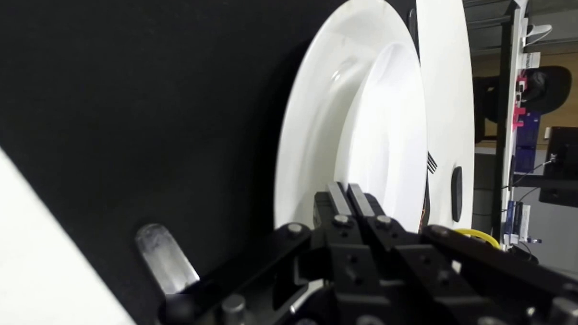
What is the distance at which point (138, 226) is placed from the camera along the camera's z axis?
118 mm

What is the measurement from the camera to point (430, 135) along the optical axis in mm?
443

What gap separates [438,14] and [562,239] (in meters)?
3.618

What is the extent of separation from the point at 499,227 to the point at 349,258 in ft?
8.589

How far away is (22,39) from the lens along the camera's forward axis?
0.285ft

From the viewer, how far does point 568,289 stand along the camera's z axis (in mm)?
93

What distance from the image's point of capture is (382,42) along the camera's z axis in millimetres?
240

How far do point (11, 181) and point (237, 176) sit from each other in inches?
3.39

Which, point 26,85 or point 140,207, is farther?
point 140,207

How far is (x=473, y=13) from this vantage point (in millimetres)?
2525

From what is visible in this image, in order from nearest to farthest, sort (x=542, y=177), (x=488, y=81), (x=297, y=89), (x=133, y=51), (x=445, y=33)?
(x=133, y=51)
(x=297, y=89)
(x=445, y=33)
(x=542, y=177)
(x=488, y=81)

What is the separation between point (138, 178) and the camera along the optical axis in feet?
0.382

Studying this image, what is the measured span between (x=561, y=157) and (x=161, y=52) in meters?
2.601

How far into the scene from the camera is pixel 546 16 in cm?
280.5

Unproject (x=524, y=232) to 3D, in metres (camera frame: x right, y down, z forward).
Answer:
(1.560, 0.466, 2.231)

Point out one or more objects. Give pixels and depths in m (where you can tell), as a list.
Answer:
- fork (432, 163)
- black mat (169, 112): 0.124 m

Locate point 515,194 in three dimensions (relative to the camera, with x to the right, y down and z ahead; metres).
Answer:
(1.630, 0.229, 2.420)

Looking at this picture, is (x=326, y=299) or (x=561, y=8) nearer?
(x=326, y=299)
